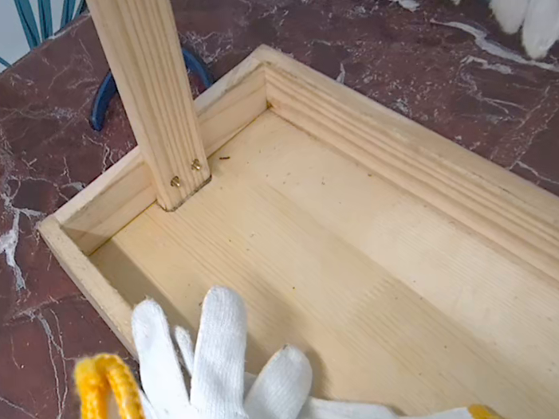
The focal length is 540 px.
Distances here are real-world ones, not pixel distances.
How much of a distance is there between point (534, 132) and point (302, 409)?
10.68 inches

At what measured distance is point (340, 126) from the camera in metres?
0.45

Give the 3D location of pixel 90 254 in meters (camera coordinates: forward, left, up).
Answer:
(0.426, 0.155, -0.033)

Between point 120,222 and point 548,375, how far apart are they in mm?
303

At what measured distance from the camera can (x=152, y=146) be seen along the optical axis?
398 millimetres

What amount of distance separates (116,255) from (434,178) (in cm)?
23.5

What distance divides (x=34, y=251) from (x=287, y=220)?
0.22 metres

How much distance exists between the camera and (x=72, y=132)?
0.53 m

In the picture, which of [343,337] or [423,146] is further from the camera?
[423,146]

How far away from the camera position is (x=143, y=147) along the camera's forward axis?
1.313ft

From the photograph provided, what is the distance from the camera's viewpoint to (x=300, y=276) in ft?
1.32

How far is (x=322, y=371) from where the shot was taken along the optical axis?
1.179 ft

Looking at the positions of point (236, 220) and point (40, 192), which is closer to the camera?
point (236, 220)

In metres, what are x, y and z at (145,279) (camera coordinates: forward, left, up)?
(0.409, 0.104, -0.050)

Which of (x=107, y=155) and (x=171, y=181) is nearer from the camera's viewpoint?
(x=171, y=181)

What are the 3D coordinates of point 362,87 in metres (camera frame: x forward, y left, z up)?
(0.522, -0.063, 0.094)

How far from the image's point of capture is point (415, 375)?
14.02 inches

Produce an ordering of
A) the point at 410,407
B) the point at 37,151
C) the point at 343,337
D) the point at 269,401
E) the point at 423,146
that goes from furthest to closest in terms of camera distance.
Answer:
the point at 37,151 → the point at 423,146 → the point at 343,337 → the point at 410,407 → the point at 269,401

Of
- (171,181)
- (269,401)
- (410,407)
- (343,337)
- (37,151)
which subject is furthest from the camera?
(37,151)

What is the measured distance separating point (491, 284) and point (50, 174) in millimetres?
371

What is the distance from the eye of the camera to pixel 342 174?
0.46 metres

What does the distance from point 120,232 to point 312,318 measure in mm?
171

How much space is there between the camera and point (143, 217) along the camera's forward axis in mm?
447
